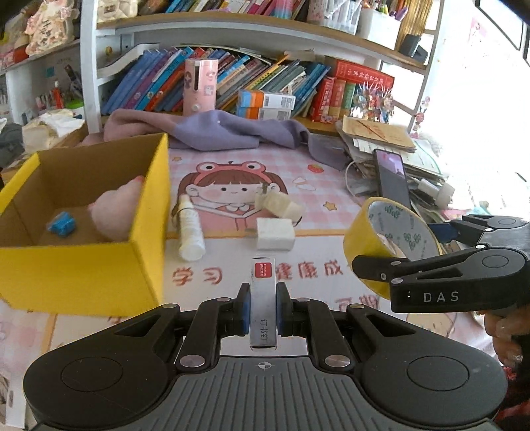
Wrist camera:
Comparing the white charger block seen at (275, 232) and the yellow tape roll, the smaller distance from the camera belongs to the yellow tape roll.
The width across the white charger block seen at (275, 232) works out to 2.0 in.
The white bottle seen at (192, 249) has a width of 1.0 in.
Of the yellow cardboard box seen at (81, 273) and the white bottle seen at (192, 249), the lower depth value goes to the yellow cardboard box.
